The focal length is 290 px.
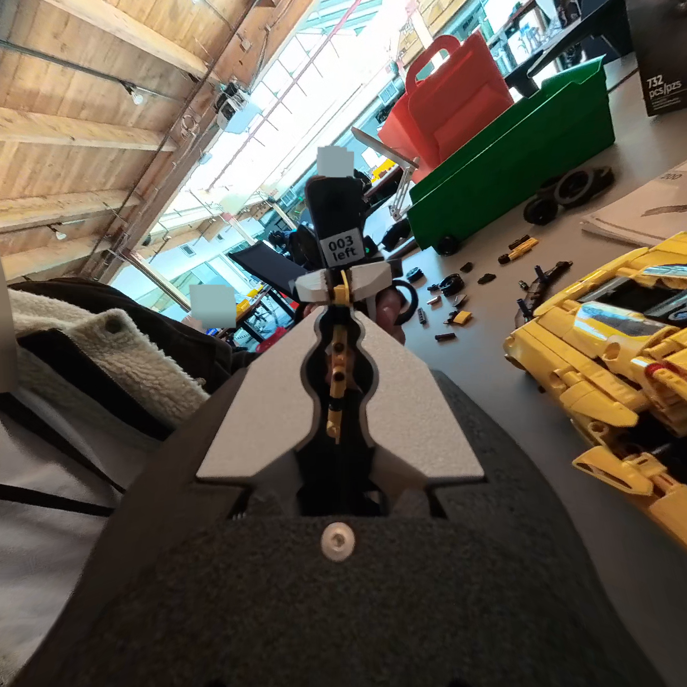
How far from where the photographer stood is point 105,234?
4988mm

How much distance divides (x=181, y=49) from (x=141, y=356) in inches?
196.62

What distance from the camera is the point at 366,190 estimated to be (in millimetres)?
2790

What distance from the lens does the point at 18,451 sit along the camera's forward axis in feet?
0.759

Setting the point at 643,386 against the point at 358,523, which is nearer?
the point at 358,523

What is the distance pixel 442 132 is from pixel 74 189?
5.270 meters

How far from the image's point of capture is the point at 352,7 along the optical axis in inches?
168.96

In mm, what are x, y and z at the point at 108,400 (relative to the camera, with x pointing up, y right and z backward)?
(-55, -227, -278)

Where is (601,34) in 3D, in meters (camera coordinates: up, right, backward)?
(0.666, 0.556, -0.621)

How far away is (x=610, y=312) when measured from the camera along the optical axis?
0.144 m

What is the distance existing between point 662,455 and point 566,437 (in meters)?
0.068

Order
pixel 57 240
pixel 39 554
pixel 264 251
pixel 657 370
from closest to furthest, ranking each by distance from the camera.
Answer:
pixel 657 370, pixel 39 554, pixel 264 251, pixel 57 240

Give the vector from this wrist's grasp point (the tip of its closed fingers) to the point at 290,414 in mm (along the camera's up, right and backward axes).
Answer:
(-35, -14, 74)

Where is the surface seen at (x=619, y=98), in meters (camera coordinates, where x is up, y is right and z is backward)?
(0.416, 0.470, -0.490)

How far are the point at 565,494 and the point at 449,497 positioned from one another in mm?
144

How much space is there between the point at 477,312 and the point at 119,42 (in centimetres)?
470.9

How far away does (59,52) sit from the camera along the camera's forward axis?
2651 millimetres

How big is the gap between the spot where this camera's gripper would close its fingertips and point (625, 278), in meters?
0.164

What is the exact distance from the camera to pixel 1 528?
0.662 ft

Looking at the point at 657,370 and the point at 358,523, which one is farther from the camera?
the point at 657,370

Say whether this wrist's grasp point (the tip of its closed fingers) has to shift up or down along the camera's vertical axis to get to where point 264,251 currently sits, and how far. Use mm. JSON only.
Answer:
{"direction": "up", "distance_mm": 403}

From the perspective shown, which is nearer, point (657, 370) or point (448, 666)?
point (448, 666)

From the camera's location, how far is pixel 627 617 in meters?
0.113

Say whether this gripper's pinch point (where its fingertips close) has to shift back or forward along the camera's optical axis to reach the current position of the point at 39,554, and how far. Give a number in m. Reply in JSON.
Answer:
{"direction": "forward", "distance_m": 0.056}

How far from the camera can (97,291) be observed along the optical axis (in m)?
0.347

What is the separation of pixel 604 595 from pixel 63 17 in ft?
14.588

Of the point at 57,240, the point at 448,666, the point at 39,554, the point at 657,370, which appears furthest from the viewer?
the point at 57,240
